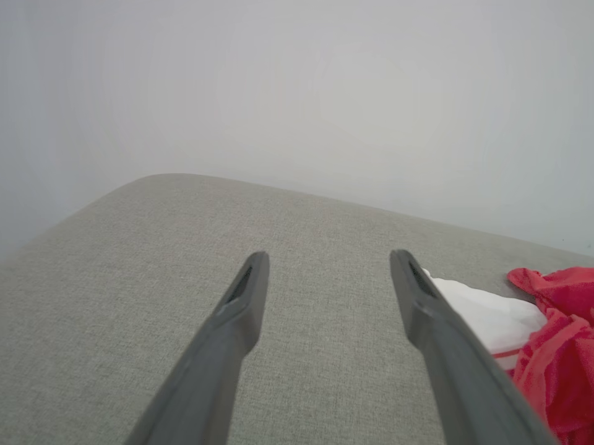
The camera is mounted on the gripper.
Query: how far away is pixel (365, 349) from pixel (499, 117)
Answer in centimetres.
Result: Around 51.9 centimetres
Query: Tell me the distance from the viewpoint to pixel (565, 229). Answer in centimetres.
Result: Around 60.1 centimetres
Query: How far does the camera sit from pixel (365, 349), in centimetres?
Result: Around 24.0 centimetres
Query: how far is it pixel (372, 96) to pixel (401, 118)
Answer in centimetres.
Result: Around 7.0 centimetres
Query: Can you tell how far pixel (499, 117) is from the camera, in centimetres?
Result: Around 52.0 centimetres
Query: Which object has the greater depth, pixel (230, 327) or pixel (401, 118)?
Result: Pixel (401, 118)
